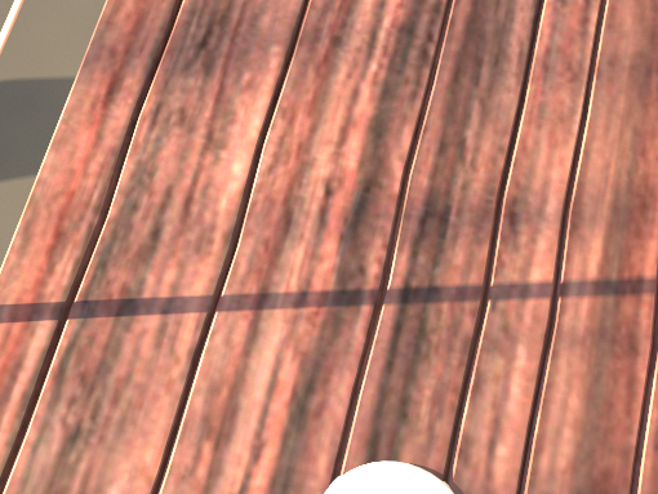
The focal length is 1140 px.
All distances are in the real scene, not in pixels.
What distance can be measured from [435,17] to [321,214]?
315 millimetres

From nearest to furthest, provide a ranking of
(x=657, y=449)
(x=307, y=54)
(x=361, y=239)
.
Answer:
(x=657, y=449), (x=361, y=239), (x=307, y=54)

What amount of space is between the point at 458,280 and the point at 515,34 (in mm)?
347

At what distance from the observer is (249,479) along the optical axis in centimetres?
124

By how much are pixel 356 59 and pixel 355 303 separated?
1.07ft

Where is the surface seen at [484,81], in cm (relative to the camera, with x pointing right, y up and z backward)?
(20, 21, -143)

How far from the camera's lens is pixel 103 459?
1251 millimetres

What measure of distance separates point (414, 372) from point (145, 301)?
318 mm

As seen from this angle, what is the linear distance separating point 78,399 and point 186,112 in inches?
14.8

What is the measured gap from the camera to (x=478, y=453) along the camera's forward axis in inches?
49.5

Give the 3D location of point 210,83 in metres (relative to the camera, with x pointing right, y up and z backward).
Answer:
(-0.15, 0.21, -1.42)

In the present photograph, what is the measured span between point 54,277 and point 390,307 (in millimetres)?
390

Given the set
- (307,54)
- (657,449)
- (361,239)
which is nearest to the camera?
(657,449)

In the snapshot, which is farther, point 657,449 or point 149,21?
point 149,21

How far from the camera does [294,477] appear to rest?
1.25 metres

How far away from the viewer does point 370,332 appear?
4.30ft

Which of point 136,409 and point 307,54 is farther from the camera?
point 307,54

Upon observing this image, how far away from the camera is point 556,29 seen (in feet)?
4.78

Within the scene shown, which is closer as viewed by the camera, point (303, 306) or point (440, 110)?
point (303, 306)

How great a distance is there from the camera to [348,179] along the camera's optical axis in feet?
4.52

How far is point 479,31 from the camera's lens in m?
1.46

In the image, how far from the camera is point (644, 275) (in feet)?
4.37

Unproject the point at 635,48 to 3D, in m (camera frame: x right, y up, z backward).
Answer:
(0.39, 0.25, -1.45)
